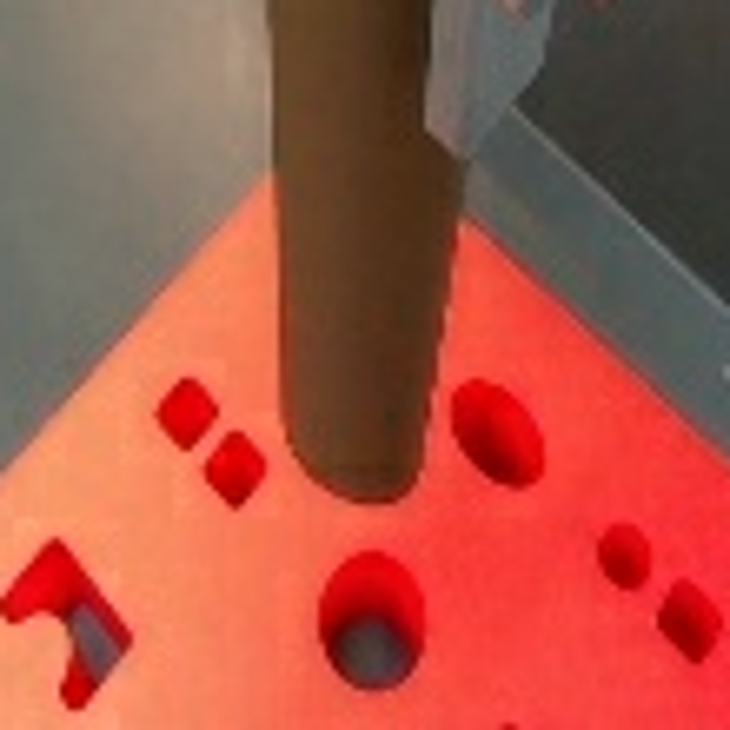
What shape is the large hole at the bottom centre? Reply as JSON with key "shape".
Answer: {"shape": "round"}
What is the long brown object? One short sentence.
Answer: It is a peg with a rounded end.
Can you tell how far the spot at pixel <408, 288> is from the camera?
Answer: 185 millimetres.
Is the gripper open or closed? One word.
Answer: Closed
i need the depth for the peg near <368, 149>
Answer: 159 millimetres.
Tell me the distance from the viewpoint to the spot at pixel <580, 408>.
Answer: 381 millimetres.
